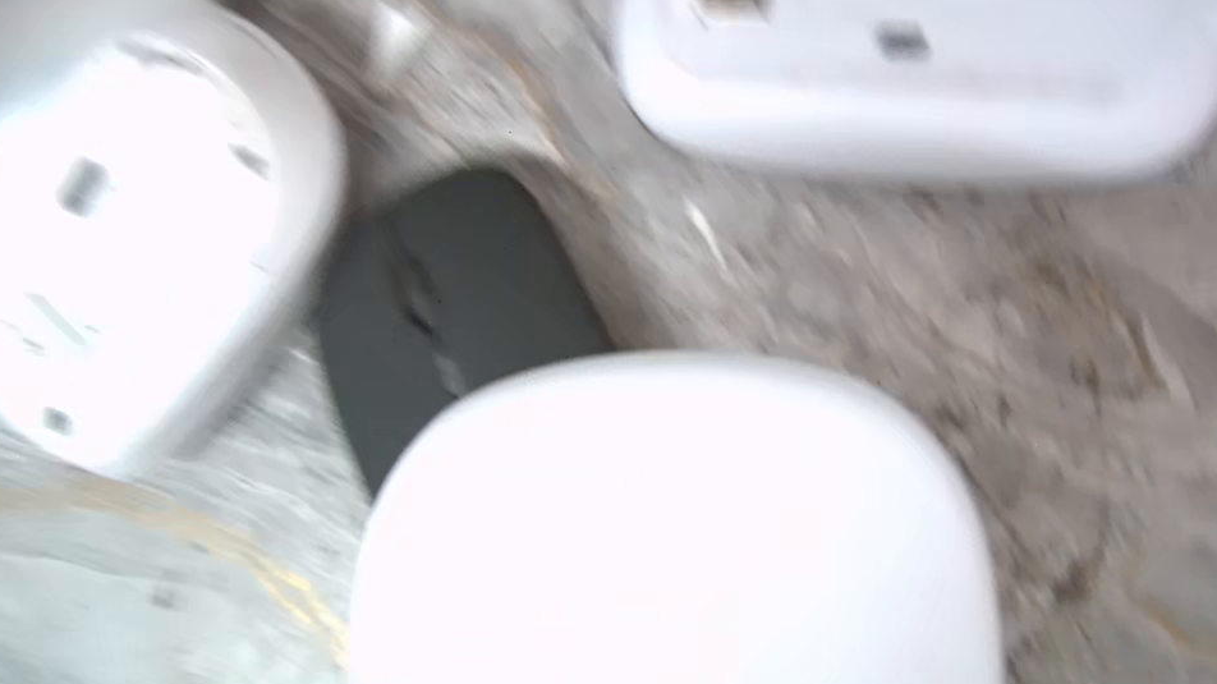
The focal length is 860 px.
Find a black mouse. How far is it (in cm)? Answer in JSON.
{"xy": [453, 298], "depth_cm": 16.9}
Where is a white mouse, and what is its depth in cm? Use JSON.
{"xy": [657, 495], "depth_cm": 7.2}
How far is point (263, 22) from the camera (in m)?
0.206
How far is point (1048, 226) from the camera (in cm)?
17.4
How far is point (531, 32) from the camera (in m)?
0.194
